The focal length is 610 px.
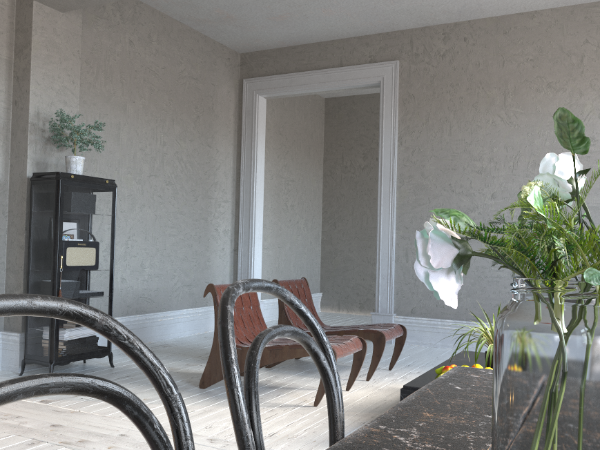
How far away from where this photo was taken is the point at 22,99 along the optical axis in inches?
183

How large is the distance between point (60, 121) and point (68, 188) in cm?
51

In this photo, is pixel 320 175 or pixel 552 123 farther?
pixel 320 175

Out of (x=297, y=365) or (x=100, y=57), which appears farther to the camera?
(x=100, y=57)

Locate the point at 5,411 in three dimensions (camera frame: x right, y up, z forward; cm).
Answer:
(-167, -106, 349)

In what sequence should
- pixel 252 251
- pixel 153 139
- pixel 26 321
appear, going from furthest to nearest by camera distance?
pixel 252 251 > pixel 153 139 > pixel 26 321

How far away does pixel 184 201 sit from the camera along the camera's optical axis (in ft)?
21.4

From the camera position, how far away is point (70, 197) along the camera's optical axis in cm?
442

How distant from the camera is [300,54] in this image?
7040mm

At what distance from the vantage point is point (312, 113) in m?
9.14

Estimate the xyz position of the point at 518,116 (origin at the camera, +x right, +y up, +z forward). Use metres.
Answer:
(2.10, 1.05, 5.87)

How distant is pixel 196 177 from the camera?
6.70m

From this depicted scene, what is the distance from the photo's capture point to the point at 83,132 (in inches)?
179

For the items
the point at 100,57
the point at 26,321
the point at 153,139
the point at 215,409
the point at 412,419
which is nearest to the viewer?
the point at 412,419

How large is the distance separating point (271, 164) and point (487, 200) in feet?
10.2

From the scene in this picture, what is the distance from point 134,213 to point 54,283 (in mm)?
1636

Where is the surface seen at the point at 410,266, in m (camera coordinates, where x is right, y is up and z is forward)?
(1.14, -0.43, 6.31)

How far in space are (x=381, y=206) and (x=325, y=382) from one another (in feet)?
17.6

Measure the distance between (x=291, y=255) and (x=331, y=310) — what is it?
4.16 feet

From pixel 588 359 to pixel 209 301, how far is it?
6549 millimetres

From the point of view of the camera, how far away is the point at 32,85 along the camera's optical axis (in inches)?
182

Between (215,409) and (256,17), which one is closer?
(215,409)

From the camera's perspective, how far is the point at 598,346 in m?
0.53
